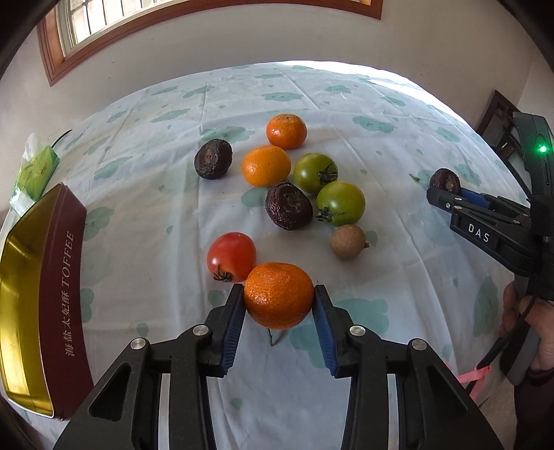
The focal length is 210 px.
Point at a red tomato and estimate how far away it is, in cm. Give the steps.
Position in the image: (231, 256)
Opposite edges: (206, 257), (256, 257)
Size in pixels = 256 - 206 = 50 px
Real size ~ 3.1 cm
Depth = focal length * real size / size in pixels = 210 * 3.1 / 50 = 13.0 cm
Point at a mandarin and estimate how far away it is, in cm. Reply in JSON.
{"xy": [278, 295], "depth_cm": 9.9}
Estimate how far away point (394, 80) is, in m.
0.42
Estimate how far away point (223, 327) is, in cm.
8.0
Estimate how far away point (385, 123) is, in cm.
25.8
